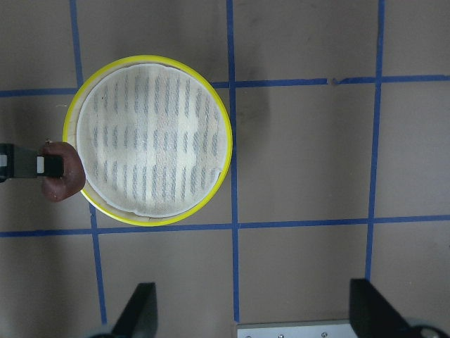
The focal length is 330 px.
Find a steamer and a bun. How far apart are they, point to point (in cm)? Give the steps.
Steamer: pixel (151, 158), depth ≈ 45.7 cm
Bun: pixel (61, 180), depth ≈ 35.5 cm
Difference across the image ≈ 7.9 cm
Depth difference = 45.7 - 35.5 = 10.2 cm
Straight-line distance = √(difference across the image² + depth difference²) = √(7.9² + 10.2²) = 12.9 cm
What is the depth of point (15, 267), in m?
0.575
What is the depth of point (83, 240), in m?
0.568
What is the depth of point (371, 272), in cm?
58.5
